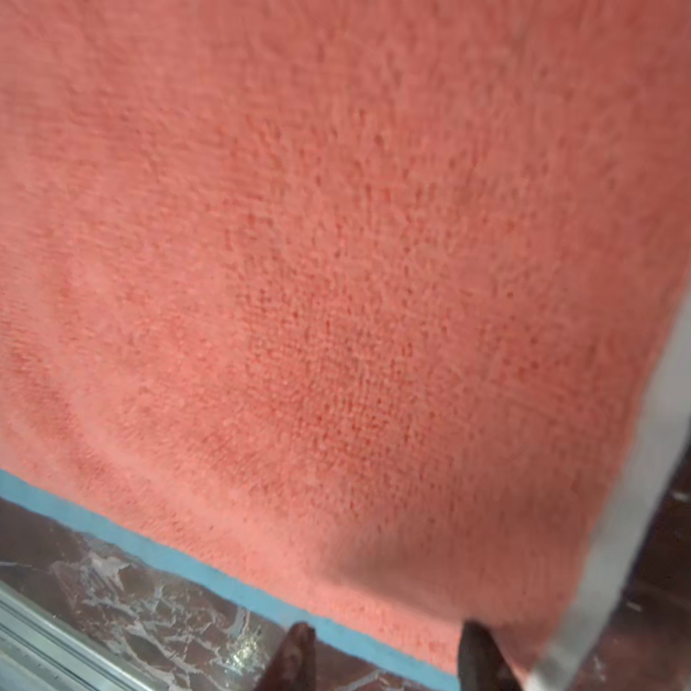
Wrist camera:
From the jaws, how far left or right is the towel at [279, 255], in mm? left: 15
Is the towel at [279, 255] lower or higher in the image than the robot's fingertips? higher
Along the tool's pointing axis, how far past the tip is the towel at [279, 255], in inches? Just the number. 0.5
